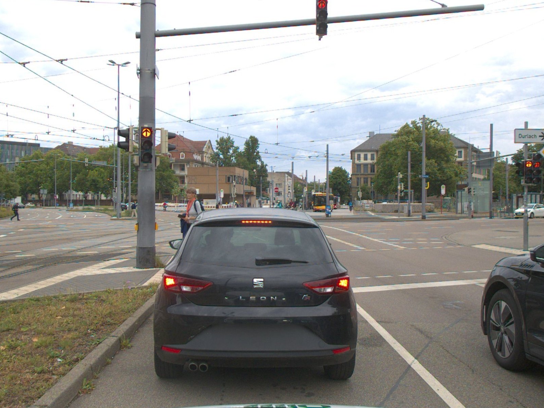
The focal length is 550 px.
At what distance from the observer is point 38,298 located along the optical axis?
810 cm

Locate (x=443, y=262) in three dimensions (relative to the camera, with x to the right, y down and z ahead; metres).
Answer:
(4.87, 1.60, 15.72)

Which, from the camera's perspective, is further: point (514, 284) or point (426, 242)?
point (426, 242)

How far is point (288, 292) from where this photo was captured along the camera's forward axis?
416 cm

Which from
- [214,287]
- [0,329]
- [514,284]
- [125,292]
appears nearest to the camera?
[214,287]

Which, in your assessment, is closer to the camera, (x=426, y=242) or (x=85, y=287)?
(x=85, y=287)

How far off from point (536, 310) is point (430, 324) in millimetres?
2572

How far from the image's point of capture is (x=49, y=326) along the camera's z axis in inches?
243

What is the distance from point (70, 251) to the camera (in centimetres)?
1844

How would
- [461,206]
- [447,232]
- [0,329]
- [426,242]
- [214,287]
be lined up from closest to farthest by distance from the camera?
[214,287] → [0,329] → [426,242] → [447,232] → [461,206]

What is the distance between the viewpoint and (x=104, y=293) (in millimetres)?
8699

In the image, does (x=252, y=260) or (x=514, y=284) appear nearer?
(x=252, y=260)

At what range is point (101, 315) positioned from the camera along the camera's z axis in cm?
680

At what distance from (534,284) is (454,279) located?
7.03 meters

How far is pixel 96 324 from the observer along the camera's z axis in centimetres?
630

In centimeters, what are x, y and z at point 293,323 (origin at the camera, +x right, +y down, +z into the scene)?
(16, 85, 409)

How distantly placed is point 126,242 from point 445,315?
56.4ft

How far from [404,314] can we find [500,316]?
241cm

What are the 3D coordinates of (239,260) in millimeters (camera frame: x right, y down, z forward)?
(-256, 422, 4272)

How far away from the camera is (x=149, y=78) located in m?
12.8

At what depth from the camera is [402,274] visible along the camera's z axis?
12.7m

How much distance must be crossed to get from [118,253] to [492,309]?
13.6 meters

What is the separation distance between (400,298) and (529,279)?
4365 mm
